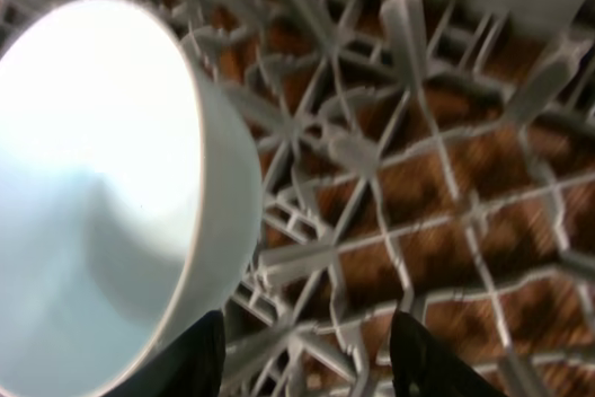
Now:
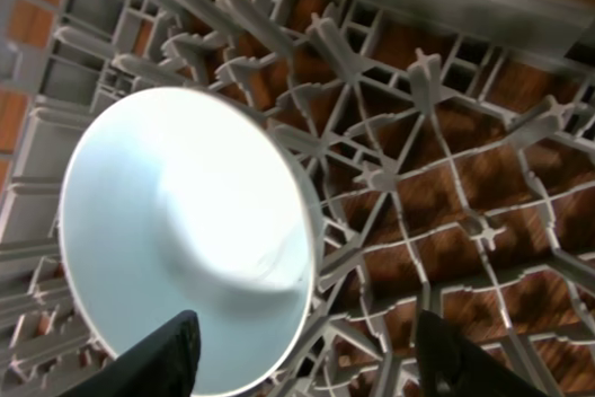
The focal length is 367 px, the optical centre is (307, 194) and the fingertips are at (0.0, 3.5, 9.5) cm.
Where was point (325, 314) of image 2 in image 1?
[290, 324]
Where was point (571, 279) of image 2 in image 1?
[584, 286]
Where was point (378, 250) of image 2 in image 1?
[355, 250]
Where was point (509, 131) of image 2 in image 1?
[508, 105]
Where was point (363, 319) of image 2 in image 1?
[332, 330]
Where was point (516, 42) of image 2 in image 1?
[515, 5]
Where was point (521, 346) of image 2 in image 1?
[522, 370]
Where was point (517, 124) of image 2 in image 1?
[517, 94]
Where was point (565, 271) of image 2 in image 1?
[576, 276]
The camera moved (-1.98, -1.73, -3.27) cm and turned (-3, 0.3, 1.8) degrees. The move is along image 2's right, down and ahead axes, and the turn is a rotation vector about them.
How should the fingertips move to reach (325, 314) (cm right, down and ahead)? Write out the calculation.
Match in image 1: (290, 324)
Lens distortion: small
Without the rotation = (290, 324) rotated by (3, -0.3, -1.8) degrees = (292, 303)
Disparity in x = 292 − 325 = -33 px
Pixels from centre = 292 − 307 = -15 px
Depth = (focal length × move right − pixels from centre × move ahead) / disparity = (367 × (-1.98) − (-15) × (-3.27)) / (-33) = (-726.66 − 49.05) / (-33) = -775.71 / (-33) = 23.5 cm
Right of the camera = (x − centre x) × depth / focal length = (325 − 307) × 23.5 / 367 = 1.2 cm
Down from the camera = (y − centre y) × depth / focal length = (314 − 194) × 23.5 / 367 = 7.7 cm
From the fingertips = (right, down, depth) − fingertips = (1.2, 7.7, 23.5) − (0.0, 3.5, 9.5) = (1.2, 4.2, 14.0) cm
If I closed now, would that point be between the fingertips? no
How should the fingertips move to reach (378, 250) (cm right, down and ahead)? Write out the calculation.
Match in image 1: (355, 250)
Lens distortion: small
Without the rotation = (355, 250) rotated by (3, -0.3, -1.8) degrees = (354, 229)
Disparity in x = 354 − 378 = -24 px
Pixels from centre = 354 − 307 = 47 px
Depth = (focal length × move right − pixels from centre × move ahead) / disparity = (367 × (-1.98) − 47 × (-3.27)) / (-24) = (-726.66 − (-153.69)) / (-24) = -572.97 / (-24) = 23.9 cm
Right of the camera = (x − centre x) × depth / focal length = (378 − 307) × 23.9 / 367 = 4.6 cm
Down from the camera = (y − centre y) × depth / focal length = (250 − 194) × 23.9 / 367 = 3.6 cm
From the fingertips = (right, down, depth) − fingertips = (4.6, 3.6, 23.9) − (0.0, 3.5, 9.5) = (4.6, 0.1, 14.4) cm
If I closed now, would that point be between the fingertips? no
